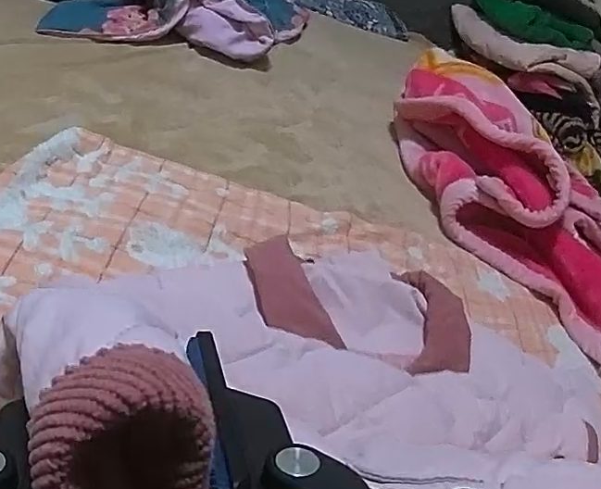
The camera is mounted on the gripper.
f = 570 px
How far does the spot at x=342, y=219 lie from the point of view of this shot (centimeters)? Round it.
69 cm
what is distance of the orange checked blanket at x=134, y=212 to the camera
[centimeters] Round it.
56 cm
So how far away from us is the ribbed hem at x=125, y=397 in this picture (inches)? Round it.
3 in
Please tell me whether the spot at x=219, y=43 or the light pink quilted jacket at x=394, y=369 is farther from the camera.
the spot at x=219, y=43
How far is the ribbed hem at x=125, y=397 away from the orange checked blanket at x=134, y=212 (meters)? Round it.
0.51 m
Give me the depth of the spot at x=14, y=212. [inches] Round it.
19 in
